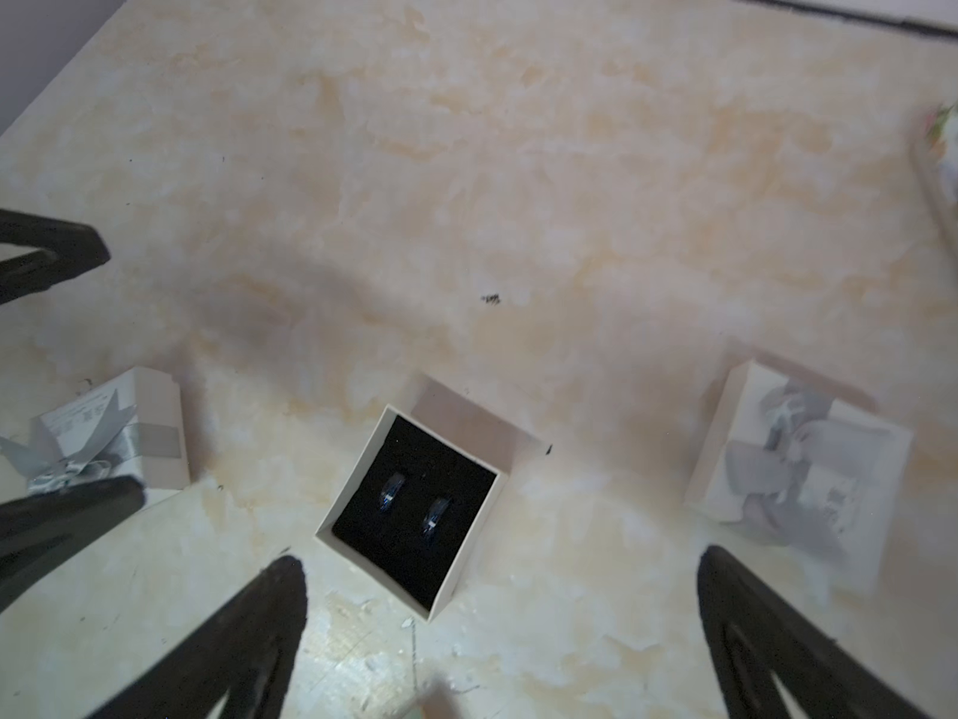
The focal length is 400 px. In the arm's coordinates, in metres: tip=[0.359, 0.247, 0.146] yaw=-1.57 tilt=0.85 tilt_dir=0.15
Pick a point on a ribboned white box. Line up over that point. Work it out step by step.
Ribboned white box: pixel (127, 435)
Where the gripper would land: (544, 542)
Error right in the picture ≈ -0.236 m
Error up in the picture ≈ 0.051 m
Picture right, in the arm's axes = (cos(yaw), sin(yaw)) = (cos(-1.57), sin(-1.57)) = (0.001, -1.000)
Picture up, in the arm's axes = (-sin(yaw), cos(yaw)) = (1.000, 0.001)
Move = error right · picture right + error up · picture up = -0.236 · (0.001, -1.000) + 0.051 · (1.000, 0.001) = (0.051, 0.236) m
Target = tip + move = (0.359, 0.247) + (0.051, 0.236) = (0.410, 0.483) m
Length of the move = √(0.051² + 0.236²) = 0.241 m
Lined up before moving (within 0.02 m)? 0.241 ≥ 0.02, so no
